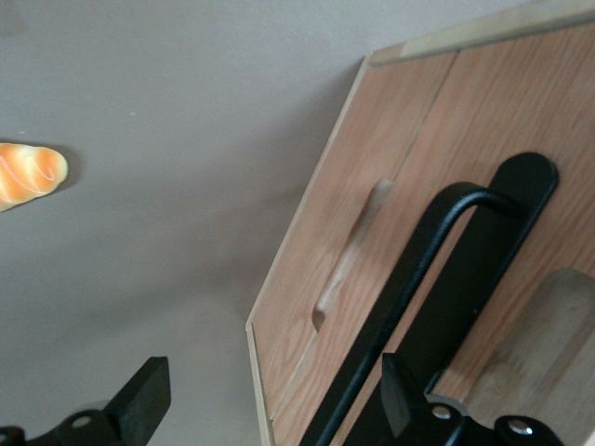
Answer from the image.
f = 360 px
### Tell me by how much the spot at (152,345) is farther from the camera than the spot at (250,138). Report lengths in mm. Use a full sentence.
The camera's distance to the spot at (152,345) is greater than its distance to the spot at (250,138) by 62 millimetres.

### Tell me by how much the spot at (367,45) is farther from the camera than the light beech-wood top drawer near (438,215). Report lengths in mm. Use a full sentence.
The camera's distance to the spot at (367,45) is greater than its distance to the light beech-wood top drawer near (438,215) by 232 millimetres.

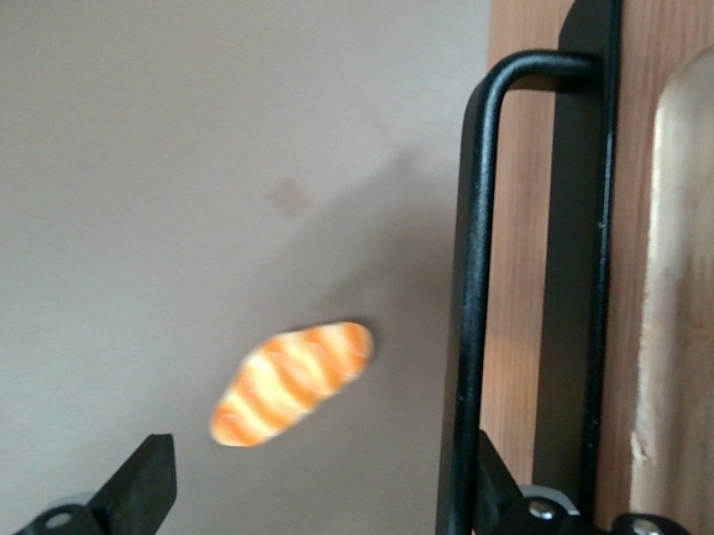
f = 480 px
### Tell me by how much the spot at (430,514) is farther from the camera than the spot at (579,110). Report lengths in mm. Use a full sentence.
The camera's distance to the spot at (430,514) is greater than its distance to the spot at (579,110) by 242 millimetres.

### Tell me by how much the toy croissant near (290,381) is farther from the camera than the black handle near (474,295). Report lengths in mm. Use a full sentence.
The camera's distance to the toy croissant near (290,381) is greater than its distance to the black handle near (474,295) by 251 millimetres.

